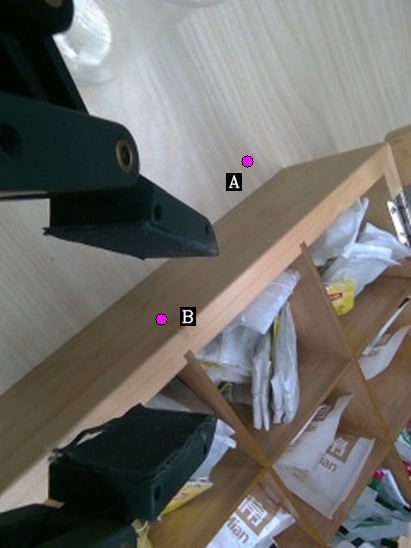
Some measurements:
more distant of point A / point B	point A
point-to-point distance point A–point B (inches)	5.3
